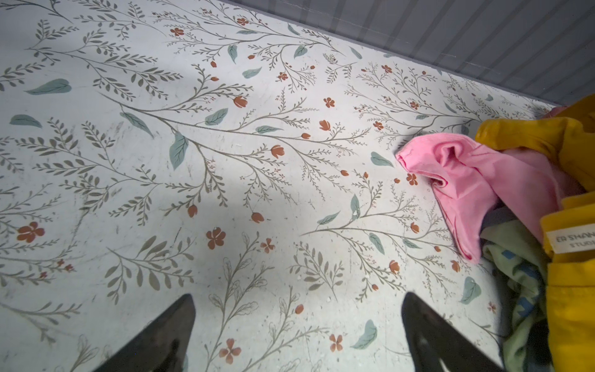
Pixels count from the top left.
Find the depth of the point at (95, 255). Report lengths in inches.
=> About 6.1 in
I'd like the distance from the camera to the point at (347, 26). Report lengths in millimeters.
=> About 379 mm
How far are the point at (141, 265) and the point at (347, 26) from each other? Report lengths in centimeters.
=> About 44.7 cm
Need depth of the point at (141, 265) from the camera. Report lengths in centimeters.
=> About 16.0 cm
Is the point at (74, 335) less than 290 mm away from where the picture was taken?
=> Yes
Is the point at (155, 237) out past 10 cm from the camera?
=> Yes
